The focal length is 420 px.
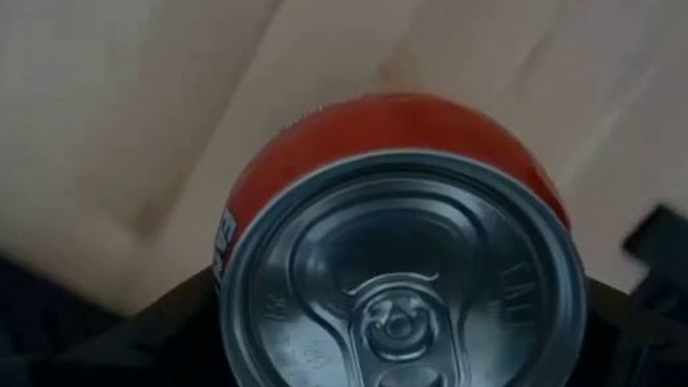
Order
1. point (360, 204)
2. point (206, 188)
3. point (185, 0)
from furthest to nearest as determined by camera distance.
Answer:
point (206, 188)
point (185, 0)
point (360, 204)

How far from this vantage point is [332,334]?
6.4cm

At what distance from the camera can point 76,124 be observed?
0.576 ft

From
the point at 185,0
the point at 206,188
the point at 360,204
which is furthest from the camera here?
the point at 206,188

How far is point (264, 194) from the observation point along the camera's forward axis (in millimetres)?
64

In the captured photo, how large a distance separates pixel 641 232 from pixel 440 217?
175 mm

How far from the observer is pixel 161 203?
0.186m

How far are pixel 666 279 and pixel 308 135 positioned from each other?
0.653 feet

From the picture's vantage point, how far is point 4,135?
176mm

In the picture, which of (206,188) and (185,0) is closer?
(185,0)

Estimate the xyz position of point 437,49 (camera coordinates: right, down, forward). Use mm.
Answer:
(37, -57, 168)

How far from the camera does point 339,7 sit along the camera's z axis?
0.538 feet

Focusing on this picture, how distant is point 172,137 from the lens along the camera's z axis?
0.178 m

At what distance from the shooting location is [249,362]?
0.215 feet

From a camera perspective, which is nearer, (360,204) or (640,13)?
(360,204)

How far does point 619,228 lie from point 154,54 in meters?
0.212

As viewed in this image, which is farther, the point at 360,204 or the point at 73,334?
the point at 73,334

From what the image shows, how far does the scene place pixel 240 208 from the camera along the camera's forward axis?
0.067 metres

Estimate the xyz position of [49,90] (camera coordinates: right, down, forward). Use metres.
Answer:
(-0.123, -0.043, 0.171)

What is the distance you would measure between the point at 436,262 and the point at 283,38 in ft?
0.433

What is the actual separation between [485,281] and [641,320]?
2.8 centimetres

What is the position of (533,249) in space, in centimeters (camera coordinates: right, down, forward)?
(2.7, 0.8, 6.2)

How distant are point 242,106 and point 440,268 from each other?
133 mm
